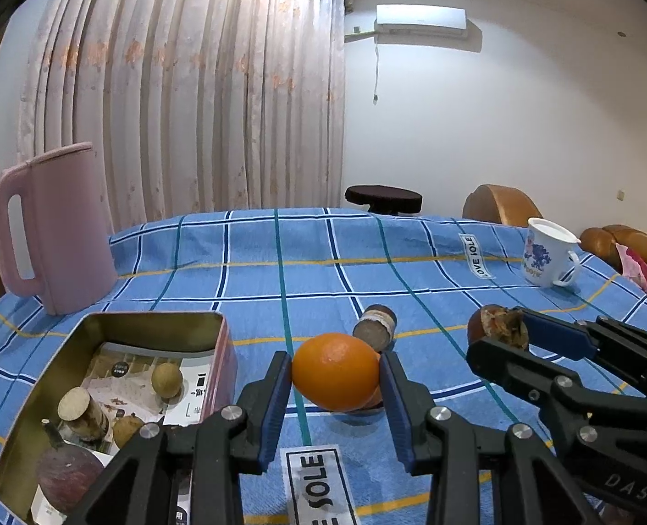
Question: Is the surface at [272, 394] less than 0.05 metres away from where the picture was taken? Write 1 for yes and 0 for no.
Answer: 0

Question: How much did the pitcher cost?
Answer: I can't tell the pitcher's price from a photo.

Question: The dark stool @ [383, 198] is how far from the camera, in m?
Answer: 2.011

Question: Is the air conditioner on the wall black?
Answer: No, the air conditioner on the wall is white.

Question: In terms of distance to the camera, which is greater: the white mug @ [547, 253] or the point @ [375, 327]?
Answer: white mug

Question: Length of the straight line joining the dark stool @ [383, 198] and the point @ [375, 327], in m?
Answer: 1.899

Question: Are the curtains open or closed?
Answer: closed

